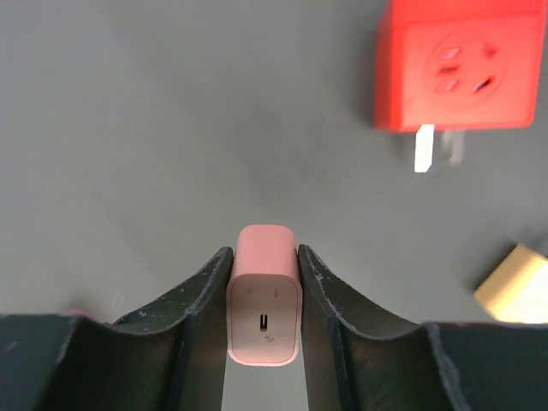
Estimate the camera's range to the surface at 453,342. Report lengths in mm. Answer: 33 mm, roughly.
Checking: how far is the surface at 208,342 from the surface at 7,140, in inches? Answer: Around 9.8 in.
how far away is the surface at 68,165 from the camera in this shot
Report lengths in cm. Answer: The depth is 23.9 cm.
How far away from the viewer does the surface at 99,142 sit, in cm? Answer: It's 23.1 cm away.
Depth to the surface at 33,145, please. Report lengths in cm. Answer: 24.0 cm.
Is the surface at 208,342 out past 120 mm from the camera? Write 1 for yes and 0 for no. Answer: 0
